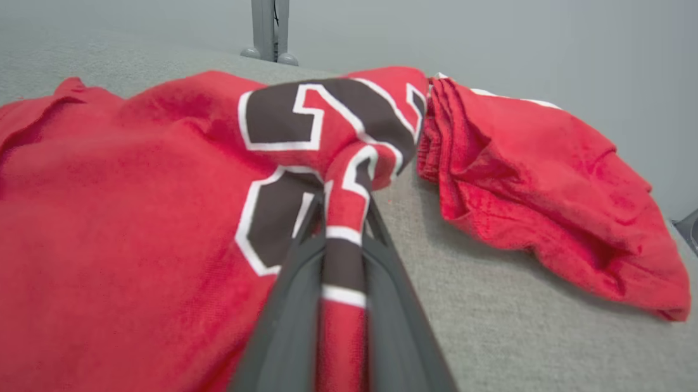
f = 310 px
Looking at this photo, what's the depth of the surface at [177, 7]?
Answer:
It's 52.5 centimetres away.
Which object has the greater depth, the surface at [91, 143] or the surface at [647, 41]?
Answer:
The surface at [647, 41], it's more distant.
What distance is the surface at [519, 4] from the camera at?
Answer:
It's about 47.1 centimetres away.
